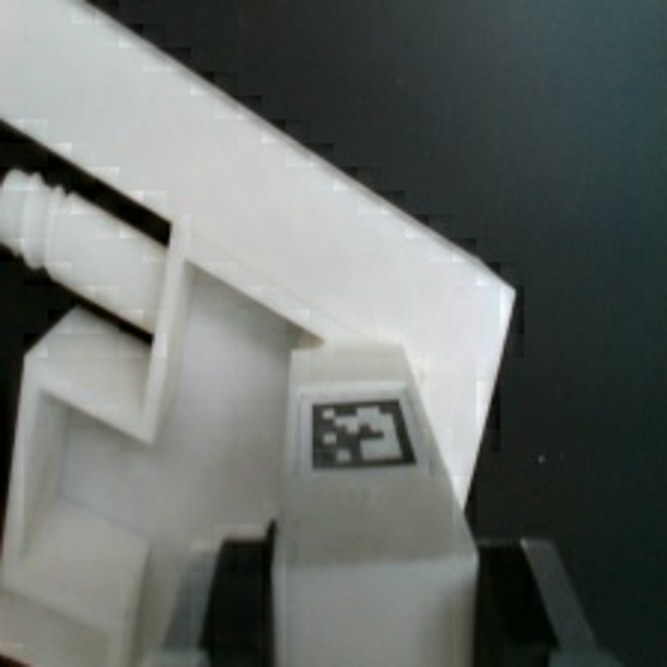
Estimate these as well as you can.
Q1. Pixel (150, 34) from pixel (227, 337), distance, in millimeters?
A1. 57 mm

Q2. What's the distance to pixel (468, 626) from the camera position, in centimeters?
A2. 7.0 cm

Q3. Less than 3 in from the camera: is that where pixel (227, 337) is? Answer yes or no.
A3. no

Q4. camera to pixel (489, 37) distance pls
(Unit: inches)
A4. 5.9 in

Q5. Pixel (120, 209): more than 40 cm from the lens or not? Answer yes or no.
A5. no

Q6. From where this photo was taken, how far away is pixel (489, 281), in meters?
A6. 0.131 m

